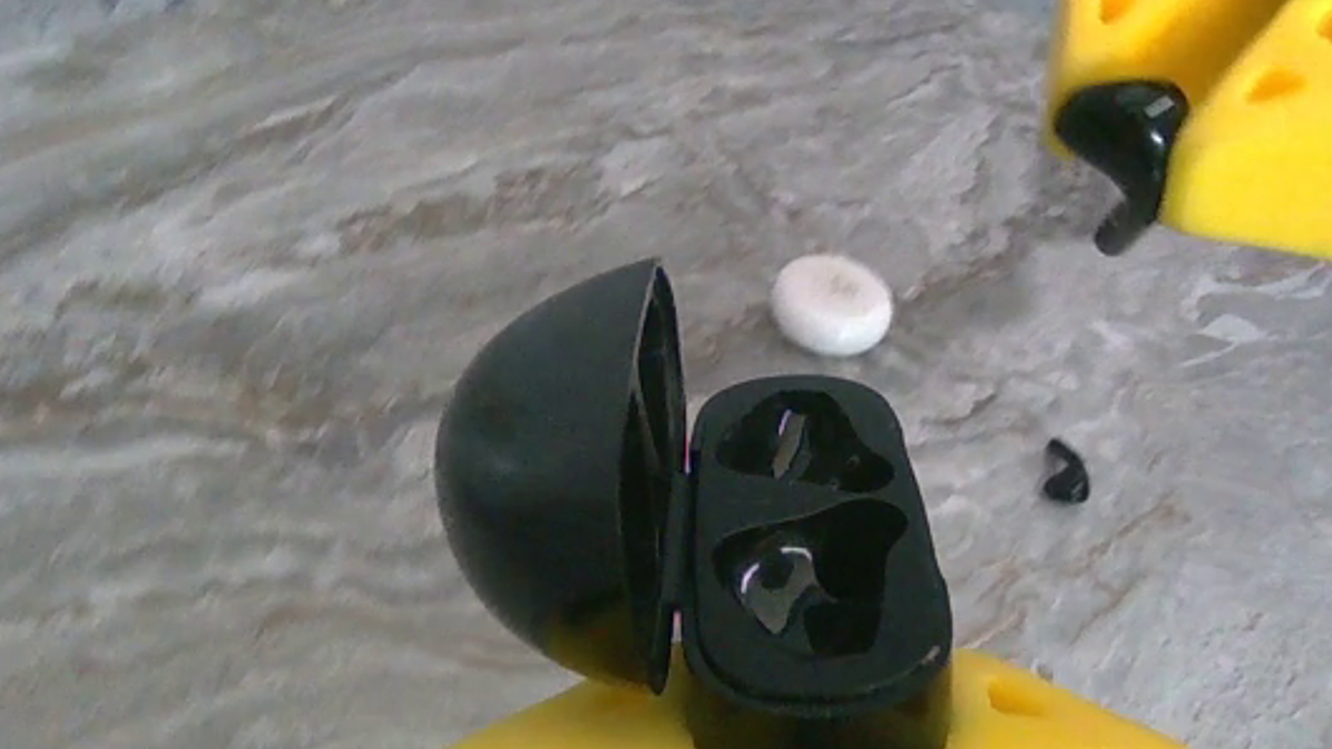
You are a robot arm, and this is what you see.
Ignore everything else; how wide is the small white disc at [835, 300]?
About 1.9 inches.
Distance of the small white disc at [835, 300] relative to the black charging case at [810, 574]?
About 12.3 inches.
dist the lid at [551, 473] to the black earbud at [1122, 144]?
About 3.4 inches.
